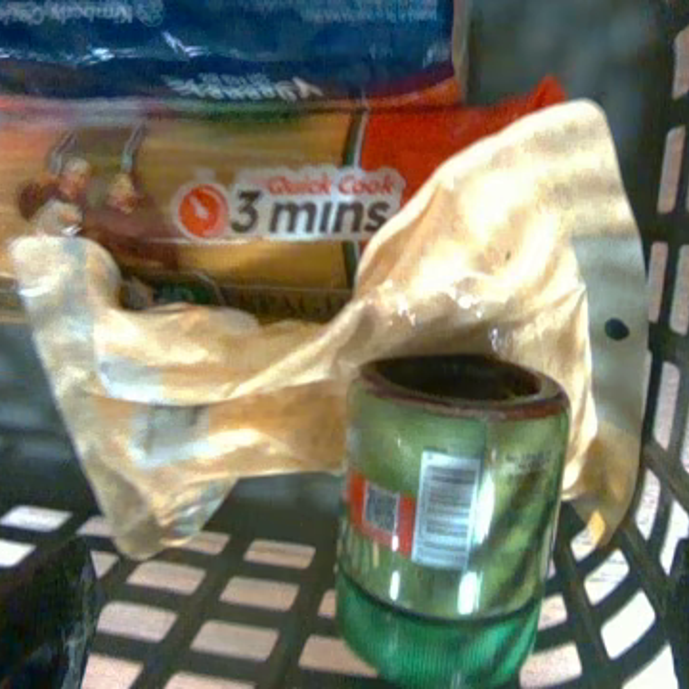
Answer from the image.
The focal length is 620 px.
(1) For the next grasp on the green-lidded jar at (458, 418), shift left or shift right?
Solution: right
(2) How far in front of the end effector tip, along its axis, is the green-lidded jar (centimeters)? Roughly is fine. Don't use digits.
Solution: seven centimetres
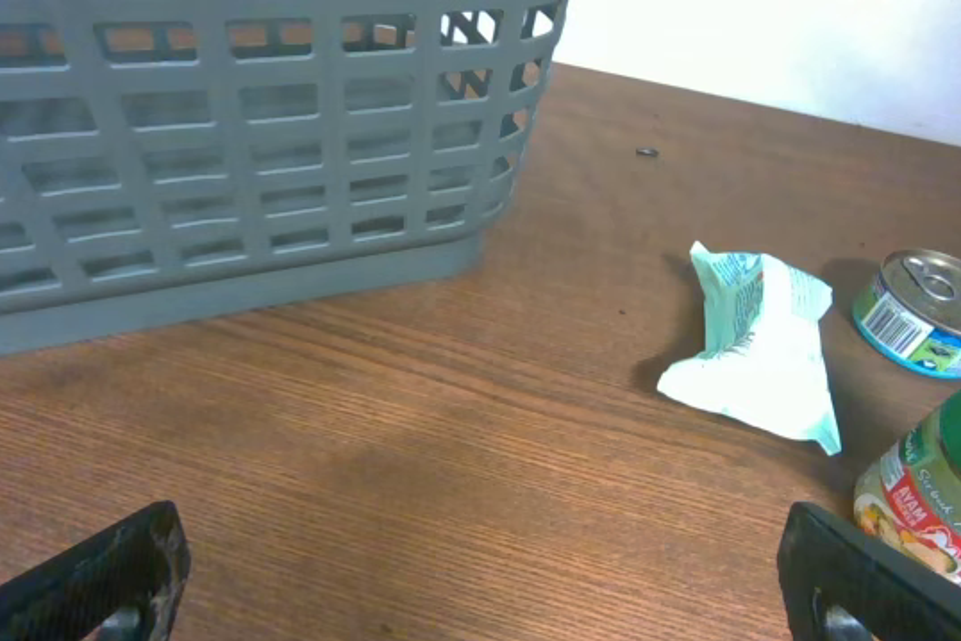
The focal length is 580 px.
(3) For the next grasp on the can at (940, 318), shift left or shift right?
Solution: right
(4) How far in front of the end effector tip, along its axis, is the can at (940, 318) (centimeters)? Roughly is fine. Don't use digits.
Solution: twenty-one centimetres
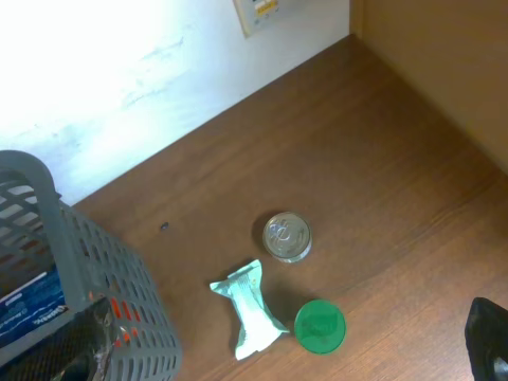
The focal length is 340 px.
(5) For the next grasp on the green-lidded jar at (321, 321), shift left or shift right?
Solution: right
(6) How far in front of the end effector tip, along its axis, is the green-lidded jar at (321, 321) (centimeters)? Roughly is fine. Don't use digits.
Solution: twenty-six centimetres
